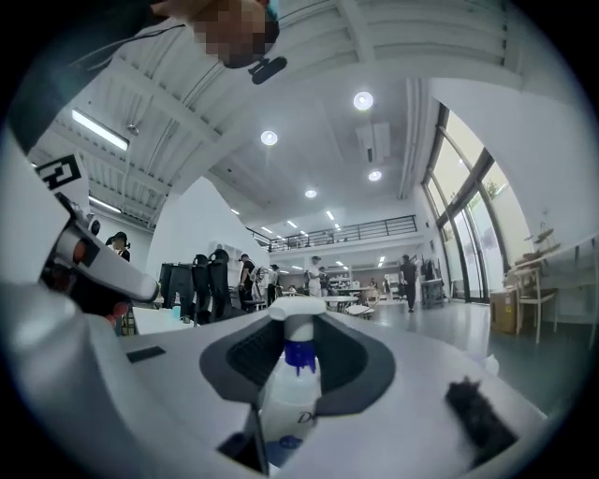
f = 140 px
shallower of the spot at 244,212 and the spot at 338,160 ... the spot at 338,160
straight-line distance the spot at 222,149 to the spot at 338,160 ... 4.75 m
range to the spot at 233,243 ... 4.10 m
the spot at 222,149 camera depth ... 1.47 m
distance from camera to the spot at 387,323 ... 2.34 m
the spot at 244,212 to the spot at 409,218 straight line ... 8.93 m
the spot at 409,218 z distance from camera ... 5.31 m
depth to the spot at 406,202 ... 5.53 m
